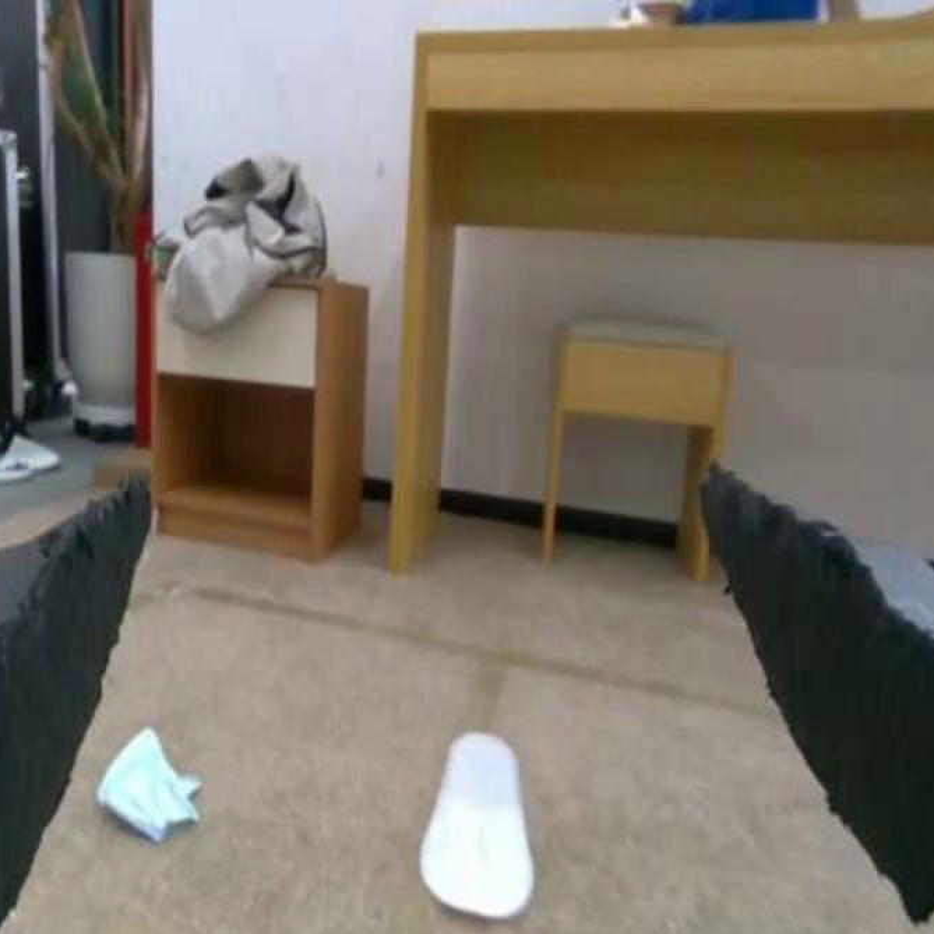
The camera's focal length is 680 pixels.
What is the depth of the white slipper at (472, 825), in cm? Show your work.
True size ≈ 9.9 cm
Edge pixels: (429, 825), (524, 825)
Apparent size = 524 - 429 = 95 px
Distance from the camera = focal length * true size / apparent size = 680 * 9.9 / 95 = 70.9 cm
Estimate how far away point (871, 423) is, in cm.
150.7
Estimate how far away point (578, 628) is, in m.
1.189
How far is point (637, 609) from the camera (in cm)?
128.1
